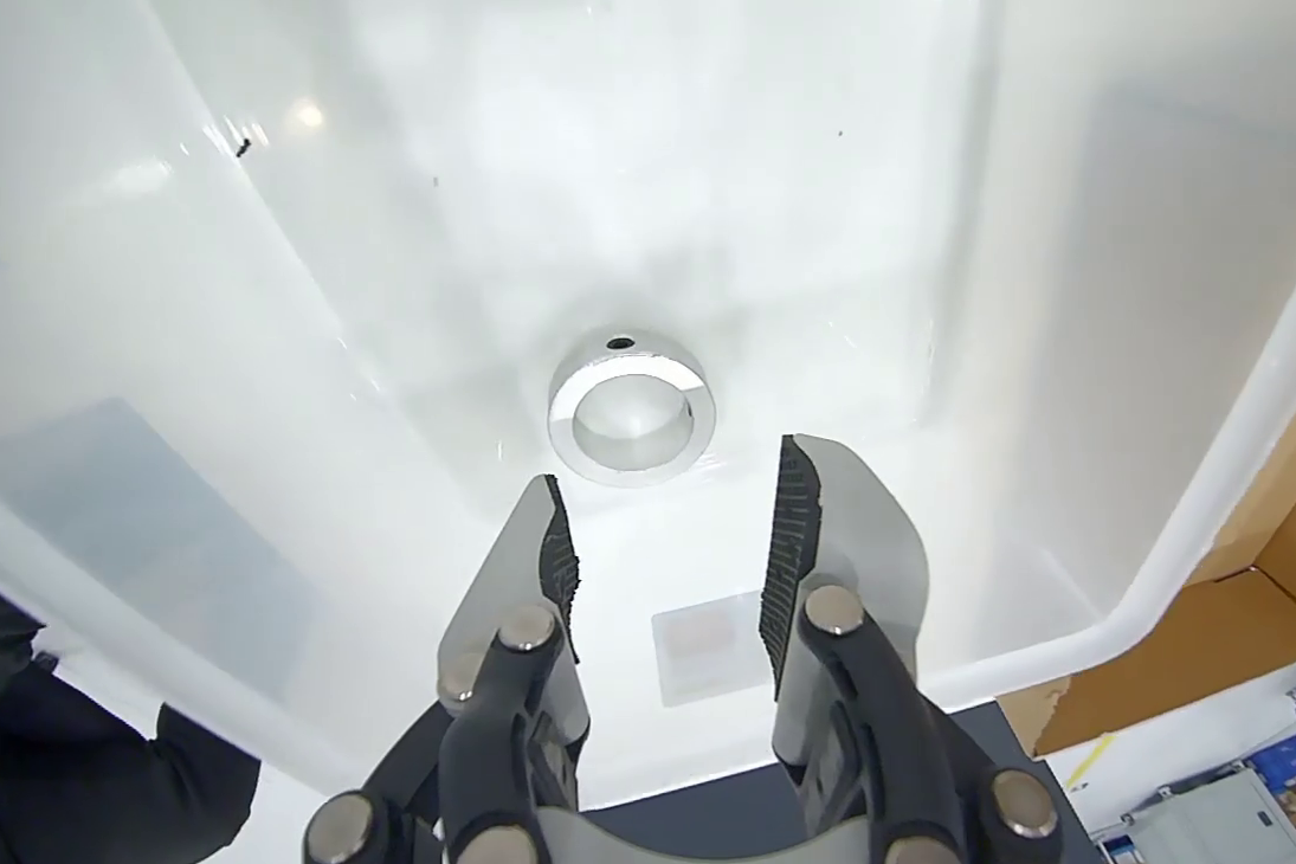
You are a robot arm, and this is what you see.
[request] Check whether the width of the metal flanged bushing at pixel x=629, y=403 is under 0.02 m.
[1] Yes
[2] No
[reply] [2] No
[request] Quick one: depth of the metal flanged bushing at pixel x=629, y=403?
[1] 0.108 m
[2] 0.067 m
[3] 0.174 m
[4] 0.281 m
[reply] [3] 0.174 m
